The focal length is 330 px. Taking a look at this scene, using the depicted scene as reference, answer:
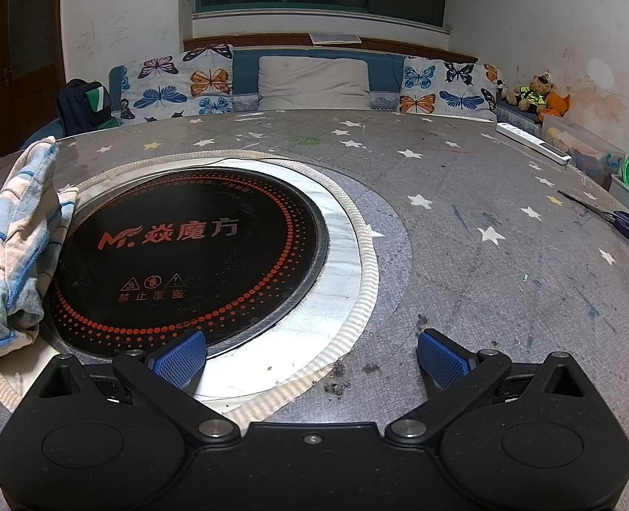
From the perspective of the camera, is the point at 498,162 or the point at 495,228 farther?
the point at 498,162

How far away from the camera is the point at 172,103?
1388 millimetres

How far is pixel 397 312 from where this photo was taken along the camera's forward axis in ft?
0.577

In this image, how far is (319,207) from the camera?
26.6cm

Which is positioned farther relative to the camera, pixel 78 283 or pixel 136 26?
pixel 136 26

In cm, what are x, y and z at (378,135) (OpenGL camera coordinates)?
(8.6, 16.2, -41.8)

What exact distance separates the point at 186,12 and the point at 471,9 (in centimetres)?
210.8

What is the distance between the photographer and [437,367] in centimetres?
11.3

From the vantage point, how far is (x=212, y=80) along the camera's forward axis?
1450 millimetres

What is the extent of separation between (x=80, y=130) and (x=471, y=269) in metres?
1.443

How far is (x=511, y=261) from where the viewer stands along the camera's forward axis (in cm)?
21.4

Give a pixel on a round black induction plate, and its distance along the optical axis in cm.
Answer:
(190, 259), 21.0 cm

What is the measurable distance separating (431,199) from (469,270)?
9.8 centimetres

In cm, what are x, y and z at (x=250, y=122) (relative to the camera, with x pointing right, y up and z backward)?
(-9.2, 19.3, -44.4)

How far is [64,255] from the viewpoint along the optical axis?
206 mm

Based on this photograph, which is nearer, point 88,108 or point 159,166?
point 159,166

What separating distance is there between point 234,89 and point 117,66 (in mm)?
701

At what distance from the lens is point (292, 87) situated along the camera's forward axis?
1.520 meters
